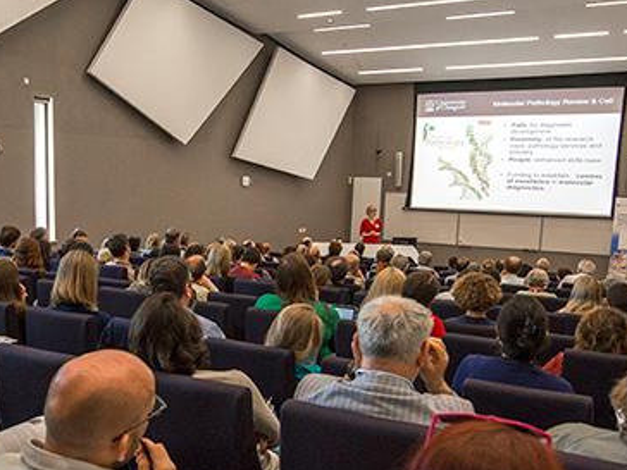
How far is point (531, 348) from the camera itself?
281cm

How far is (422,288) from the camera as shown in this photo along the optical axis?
4018 millimetres

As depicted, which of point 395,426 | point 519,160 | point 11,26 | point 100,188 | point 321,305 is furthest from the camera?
point 519,160

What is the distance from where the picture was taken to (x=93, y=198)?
359 inches

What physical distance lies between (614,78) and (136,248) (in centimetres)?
1177

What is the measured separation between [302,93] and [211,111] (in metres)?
3.58

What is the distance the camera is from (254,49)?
1219 centimetres

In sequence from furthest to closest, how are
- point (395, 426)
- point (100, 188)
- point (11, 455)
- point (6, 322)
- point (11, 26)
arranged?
point (100, 188)
point (11, 26)
point (6, 322)
point (395, 426)
point (11, 455)

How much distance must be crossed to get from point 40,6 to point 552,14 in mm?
7974

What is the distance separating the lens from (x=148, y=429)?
2.18 metres

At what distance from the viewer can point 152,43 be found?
967 centimetres

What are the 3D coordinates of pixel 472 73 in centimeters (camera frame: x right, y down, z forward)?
(343, -367, 1502)

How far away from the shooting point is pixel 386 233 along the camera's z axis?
1669 centimetres

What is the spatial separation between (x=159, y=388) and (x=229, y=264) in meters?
3.96

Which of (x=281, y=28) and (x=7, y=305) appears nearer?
(x=7, y=305)

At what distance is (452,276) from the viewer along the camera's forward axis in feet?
29.0

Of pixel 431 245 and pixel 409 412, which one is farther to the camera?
pixel 431 245

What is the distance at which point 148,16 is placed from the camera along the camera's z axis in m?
9.45

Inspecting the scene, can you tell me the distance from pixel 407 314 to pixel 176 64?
898 cm

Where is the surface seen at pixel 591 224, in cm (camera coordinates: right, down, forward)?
(584, -27, 1517)

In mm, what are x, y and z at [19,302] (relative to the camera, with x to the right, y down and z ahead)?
(-1609, 370, 3283)

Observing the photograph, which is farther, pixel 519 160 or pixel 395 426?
pixel 519 160

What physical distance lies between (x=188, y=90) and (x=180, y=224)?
2367 mm
